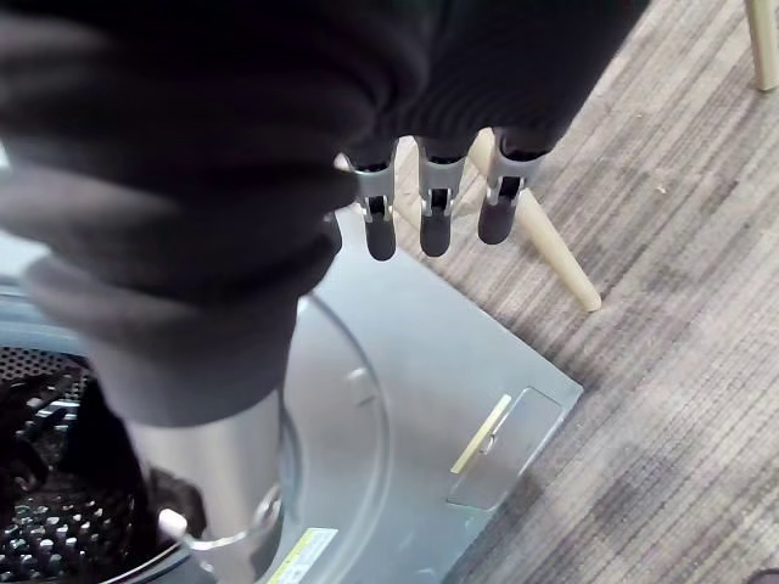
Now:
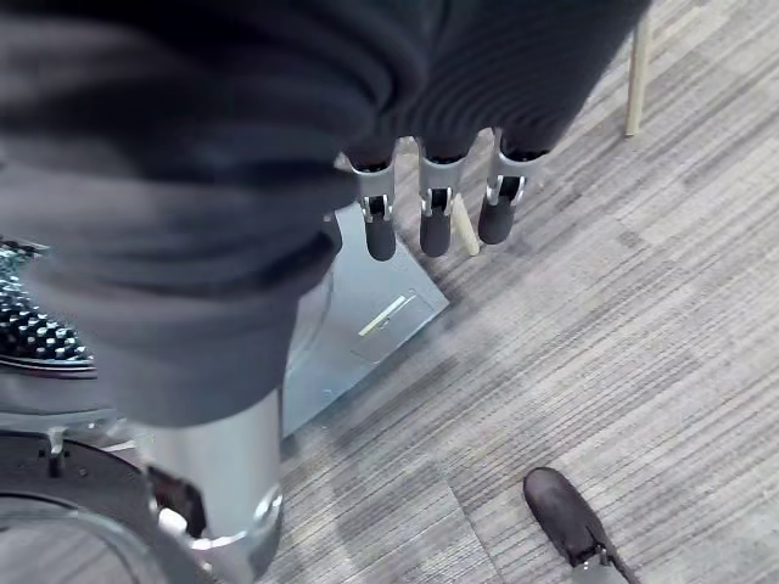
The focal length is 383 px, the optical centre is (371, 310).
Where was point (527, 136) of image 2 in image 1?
on the gripper
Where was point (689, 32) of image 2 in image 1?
out of view
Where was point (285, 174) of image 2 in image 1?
on the gripper
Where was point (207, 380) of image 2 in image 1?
on the gripper
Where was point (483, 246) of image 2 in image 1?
[606, 293]
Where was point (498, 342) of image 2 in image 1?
[698, 443]
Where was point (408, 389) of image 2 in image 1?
[559, 551]
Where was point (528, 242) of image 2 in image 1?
[680, 269]
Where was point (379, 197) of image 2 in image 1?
on the gripper
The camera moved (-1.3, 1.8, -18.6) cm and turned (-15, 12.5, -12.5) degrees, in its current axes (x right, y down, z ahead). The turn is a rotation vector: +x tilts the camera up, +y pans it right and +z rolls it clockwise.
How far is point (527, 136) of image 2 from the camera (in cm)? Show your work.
Same point in image 1: it moves with the camera, so can't triangulate
Estimated depth ~ 9.6 cm
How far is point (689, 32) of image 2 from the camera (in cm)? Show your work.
Same point in image 1: out of view, so can't triangulate
Estimated depth ~ 66.5 cm
